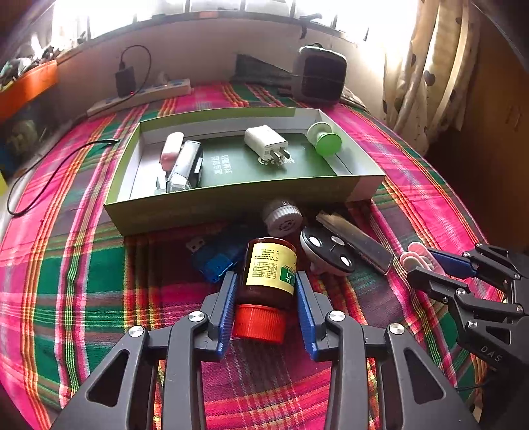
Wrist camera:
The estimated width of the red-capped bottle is 29 millimeters.
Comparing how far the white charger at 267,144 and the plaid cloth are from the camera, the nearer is the plaid cloth.
